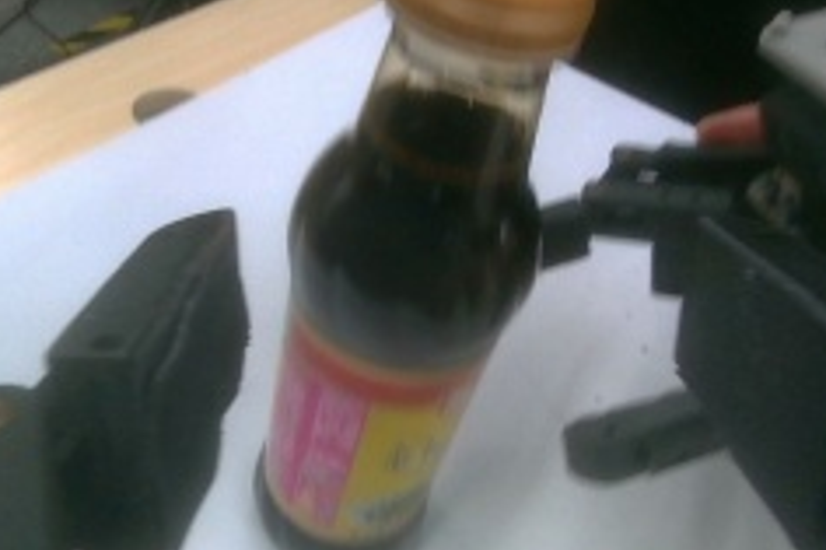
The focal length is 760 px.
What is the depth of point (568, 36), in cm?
14.1
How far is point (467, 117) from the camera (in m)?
0.154
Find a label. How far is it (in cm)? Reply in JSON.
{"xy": [365, 422], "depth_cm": 20.7}
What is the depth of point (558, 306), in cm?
40.5
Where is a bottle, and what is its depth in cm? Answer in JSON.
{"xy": [418, 204], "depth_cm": 16.8}
